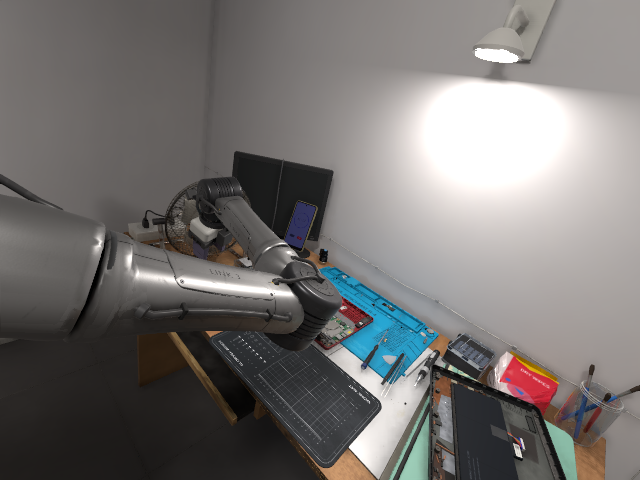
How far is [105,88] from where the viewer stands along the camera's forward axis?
1.303 meters

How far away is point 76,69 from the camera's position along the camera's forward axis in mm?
1216

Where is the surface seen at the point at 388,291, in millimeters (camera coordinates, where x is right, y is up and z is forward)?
(230, -173, 1039)

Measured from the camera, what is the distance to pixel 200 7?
4.665 ft

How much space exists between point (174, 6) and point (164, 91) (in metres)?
0.352

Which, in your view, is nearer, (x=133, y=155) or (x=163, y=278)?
(x=163, y=278)

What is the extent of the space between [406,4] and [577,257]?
0.784 meters

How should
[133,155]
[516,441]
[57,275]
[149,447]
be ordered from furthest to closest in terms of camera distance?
[133,155], [149,447], [516,441], [57,275]

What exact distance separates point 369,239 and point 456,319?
0.363 metres

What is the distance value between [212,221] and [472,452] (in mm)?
647

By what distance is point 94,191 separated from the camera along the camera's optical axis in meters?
1.431

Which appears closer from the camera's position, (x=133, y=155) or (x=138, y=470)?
(x=138, y=470)

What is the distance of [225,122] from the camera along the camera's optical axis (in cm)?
154.7

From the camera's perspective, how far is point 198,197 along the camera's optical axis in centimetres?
61.9

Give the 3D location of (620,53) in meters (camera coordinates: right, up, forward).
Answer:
(0.578, 0.359, 0.594)

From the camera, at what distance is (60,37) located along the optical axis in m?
1.149

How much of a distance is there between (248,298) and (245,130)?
127.6 cm

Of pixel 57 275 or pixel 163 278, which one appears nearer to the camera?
pixel 57 275

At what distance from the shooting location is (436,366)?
0.686m

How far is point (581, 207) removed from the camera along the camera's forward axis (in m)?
0.668

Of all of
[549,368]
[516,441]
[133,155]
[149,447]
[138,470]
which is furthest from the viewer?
[133,155]

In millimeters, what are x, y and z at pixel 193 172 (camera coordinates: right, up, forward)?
(-708, 378, 1729)

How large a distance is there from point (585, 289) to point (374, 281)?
0.557m
